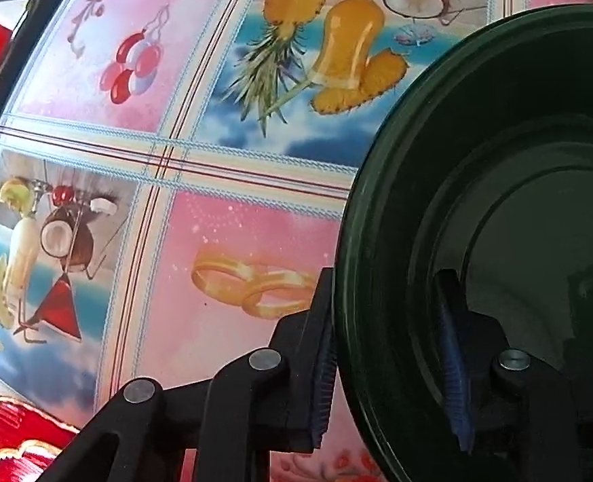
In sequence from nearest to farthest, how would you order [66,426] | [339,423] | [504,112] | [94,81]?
[504,112] < [339,423] < [66,426] < [94,81]

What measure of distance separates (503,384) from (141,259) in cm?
15.1

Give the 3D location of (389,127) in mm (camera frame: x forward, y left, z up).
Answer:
(100, -23, 28)

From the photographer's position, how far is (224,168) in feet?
0.575

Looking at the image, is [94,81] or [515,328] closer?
[515,328]

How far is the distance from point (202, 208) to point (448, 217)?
99mm

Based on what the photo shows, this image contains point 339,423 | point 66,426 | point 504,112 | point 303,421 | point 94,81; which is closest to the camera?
point 303,421

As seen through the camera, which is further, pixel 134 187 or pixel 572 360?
pixel 134 187

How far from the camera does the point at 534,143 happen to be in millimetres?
128

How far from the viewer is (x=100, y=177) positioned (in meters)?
0.189

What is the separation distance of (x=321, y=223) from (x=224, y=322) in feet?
0.179

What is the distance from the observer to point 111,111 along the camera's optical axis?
0.196m

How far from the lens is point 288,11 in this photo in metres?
0.188

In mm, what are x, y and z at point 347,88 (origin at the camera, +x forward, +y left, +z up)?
(172, -21, 66)

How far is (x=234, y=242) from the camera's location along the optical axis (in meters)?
0.168

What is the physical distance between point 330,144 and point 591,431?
0.458ft

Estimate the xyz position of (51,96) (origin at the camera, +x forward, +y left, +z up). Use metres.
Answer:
(0.211, 0.152, 0.078)

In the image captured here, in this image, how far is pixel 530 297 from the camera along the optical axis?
0.127 m

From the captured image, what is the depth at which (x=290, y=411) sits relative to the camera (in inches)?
2.92

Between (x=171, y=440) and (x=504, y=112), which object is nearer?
(x=171, y=440)

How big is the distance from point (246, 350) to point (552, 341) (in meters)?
0.113

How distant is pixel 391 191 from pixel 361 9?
0.423 feet

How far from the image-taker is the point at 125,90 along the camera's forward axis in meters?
0.198
